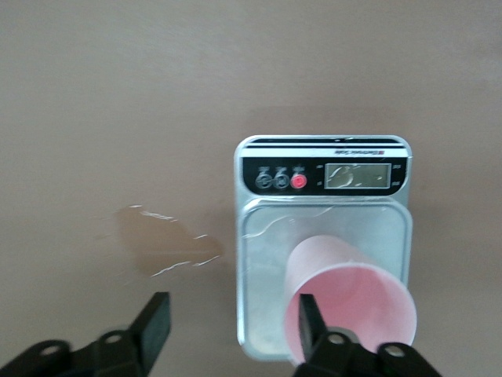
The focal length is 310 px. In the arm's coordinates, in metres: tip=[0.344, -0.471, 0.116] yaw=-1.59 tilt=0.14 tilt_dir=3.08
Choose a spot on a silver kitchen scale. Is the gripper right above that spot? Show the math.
Silver kitchen scale: at (303, 186)
Where the gripper would land: (241, 239)
Offset right in the picture ≈ 0.053 m
Offset up in the picture ≈ 0.043 m
Picture right, in the arm's axes = (cos(yaw), sin(yaw)) = (cos(-1.59), sin(-1.59)) = (-0.019, -1.000)
Picture up, in the arm's axes = (-sin(yaw), cos(yaw)) = (1.000, -0.019)
Move = offset right × picture right + offset up × picture up = 0.053 × (-0.019, -1.000) + 0.043 × (1.000, -0.019) = (0.042, -0.054) m
New position = tip + move = (0.344, -0.471) + (0.042, -0.054) = (0.386, -0.525) m
Length of the move = √(0.042² + (-0.054)²) = 0.068 m
Lined up (within 0.02 m)? 0.068 ≥ 0.02, so no
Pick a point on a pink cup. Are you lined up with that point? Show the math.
Pink cup: at (361, 298)
Where the gripper would land: (241, 239)
Offset right in the picture ≈ 0.093 m
Offset up in the picture ≈ -0.035 m
Picture right, in the arm's axes = (cos(yaw), sin(yaw)) = (cos(-1.59), sin(-1.59)) = (-0.019, -1.000)
Picture up, in the arm's axes = (-sin(yaw), cos(yaw)) = (1.000, -0.019)
Move = offset right × picture right + offset up × picture up = 0.093 × (-0.019, -1.000) + (-0.035) × (1.000, -0.019) = (-0.037, -0.092) m
New position = tip + move = (0.344, -0.471) + (-0.037, -0.092) = (0.307, -0.563) m
Length of the move = √((-0.037)² + (-0.092)²) = 0.099 m
Lined up (within 0.02 m)? 0.099 ≥ 0.02, so no
